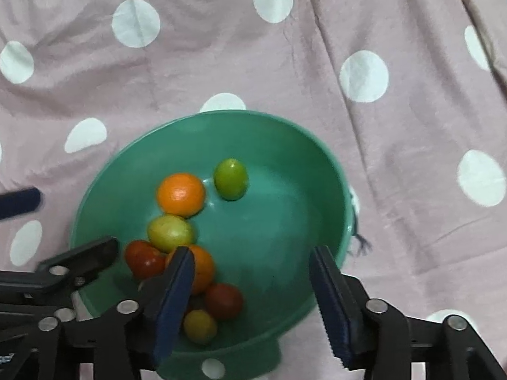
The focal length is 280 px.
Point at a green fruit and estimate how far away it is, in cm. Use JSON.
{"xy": [231, 176], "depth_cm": 25.4}
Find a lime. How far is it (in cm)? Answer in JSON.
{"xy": [169, 232], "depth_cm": 22.7}
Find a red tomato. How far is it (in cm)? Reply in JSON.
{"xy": [223, 298], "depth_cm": 19.0}
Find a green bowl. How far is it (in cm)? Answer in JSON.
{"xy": [259, 238], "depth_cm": 24.8}
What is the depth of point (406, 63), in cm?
29.8
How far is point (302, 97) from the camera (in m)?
0.362
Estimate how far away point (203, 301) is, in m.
0.205
